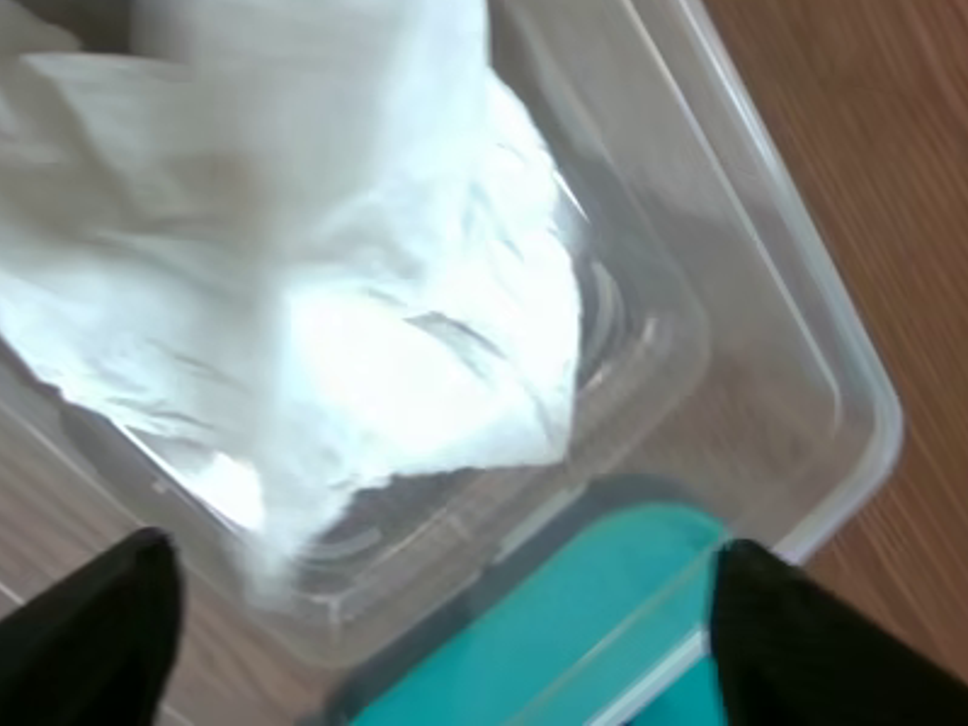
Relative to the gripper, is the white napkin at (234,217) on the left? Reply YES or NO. YES
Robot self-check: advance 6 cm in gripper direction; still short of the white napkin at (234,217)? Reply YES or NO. YES
